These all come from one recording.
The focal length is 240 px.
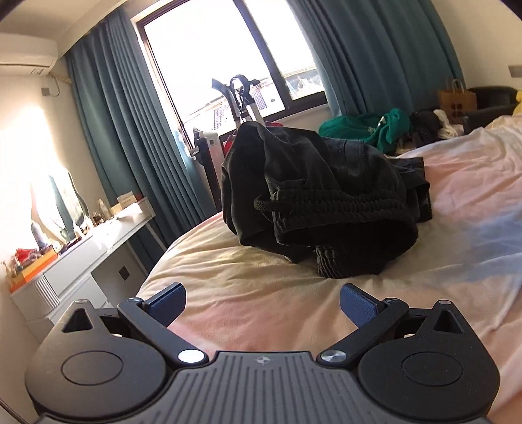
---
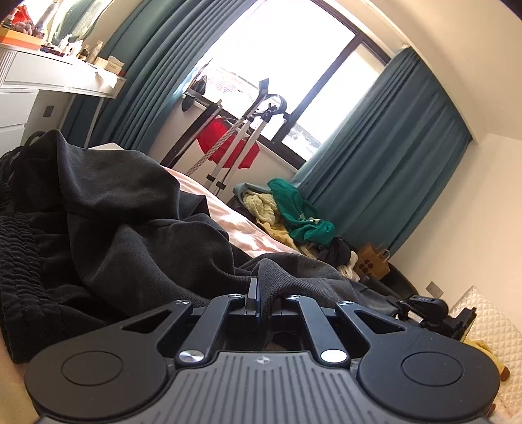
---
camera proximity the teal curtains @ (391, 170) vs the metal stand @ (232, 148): The metal stand.
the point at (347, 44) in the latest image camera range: 158.7 cm.
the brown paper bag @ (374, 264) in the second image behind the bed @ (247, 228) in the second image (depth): 116.1 cm.
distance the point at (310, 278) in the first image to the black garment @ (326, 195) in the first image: 11.7 cm.
